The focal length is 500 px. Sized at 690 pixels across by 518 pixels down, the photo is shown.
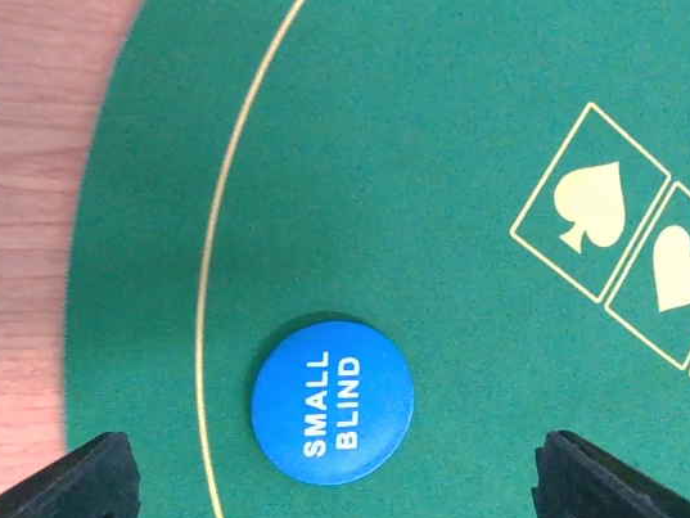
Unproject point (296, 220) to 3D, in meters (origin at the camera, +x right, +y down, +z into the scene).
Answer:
(-0.014, -0.011, 0.148)

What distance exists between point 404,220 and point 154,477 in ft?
0.342

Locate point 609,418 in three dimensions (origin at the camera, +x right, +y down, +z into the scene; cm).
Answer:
(9.3, 5.6, 17.7)

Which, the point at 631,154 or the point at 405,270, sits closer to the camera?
the point at 405,270

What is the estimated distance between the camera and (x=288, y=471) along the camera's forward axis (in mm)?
142

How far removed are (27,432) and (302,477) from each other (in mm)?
76

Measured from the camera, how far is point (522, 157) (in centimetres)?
16.8

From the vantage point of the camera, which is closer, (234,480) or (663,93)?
(234,480)

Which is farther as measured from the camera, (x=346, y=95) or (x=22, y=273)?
(x=346, y=95)

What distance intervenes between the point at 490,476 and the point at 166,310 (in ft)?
0.382

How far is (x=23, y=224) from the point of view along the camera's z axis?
130 millimetres

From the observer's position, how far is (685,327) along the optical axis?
0.186m

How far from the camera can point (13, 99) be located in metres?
0.130

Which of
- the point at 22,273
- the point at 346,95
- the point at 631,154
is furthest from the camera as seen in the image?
the point at 631,154

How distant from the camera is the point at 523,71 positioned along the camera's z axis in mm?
169

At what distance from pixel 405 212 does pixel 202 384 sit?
0.079 metres

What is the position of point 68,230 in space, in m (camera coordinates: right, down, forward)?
(-0.074, -0.008, 0.133)

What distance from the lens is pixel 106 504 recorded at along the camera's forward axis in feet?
0.253

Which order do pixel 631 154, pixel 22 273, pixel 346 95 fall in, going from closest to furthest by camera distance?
pixel 22 273, pixel 346 95, pixel 631 154

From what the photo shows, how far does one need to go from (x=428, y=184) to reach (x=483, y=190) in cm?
1.9

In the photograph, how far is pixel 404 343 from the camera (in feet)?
0.514

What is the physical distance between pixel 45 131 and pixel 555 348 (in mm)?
169

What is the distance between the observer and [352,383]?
0.484 feet
